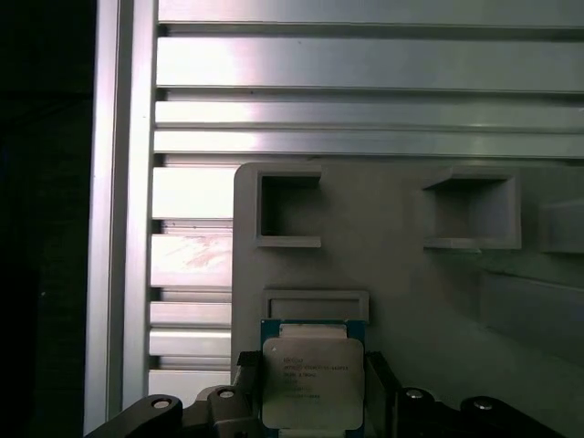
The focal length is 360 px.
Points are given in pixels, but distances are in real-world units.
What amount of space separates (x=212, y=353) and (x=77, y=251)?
1015 mm

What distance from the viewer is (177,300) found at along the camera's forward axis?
8.45 inches

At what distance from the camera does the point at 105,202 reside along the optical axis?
0.213 metres

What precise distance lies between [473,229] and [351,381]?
0.112 metres

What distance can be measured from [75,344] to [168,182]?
3.476ft

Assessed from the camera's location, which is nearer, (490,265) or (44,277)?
(490,265)

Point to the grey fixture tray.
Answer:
[411,292]

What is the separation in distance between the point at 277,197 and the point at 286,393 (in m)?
0.103

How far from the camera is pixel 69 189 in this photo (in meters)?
1.052

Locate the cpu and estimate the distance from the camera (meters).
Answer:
(306, 378), 0.149 meters

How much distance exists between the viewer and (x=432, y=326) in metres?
0.205

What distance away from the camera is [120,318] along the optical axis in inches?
8.42

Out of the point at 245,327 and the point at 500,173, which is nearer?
the point at 500,173

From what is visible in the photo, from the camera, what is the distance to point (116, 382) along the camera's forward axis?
21.1cm

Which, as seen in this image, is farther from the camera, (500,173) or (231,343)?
(231,343)

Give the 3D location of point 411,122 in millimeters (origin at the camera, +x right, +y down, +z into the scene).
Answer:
(73, -60, 217)

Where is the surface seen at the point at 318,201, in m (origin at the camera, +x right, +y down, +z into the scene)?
(0.016, -0.012, 0.209)

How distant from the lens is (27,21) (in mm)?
1072

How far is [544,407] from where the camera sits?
0.203 m
